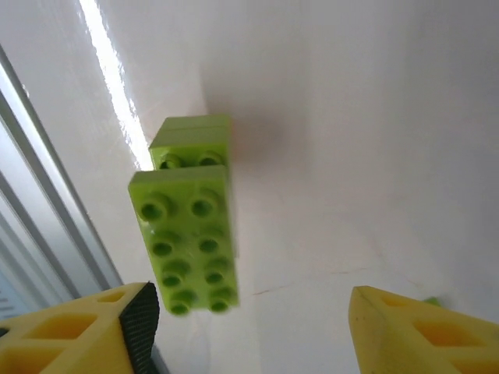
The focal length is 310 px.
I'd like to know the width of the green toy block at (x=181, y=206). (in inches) Approximately 1.2 inches
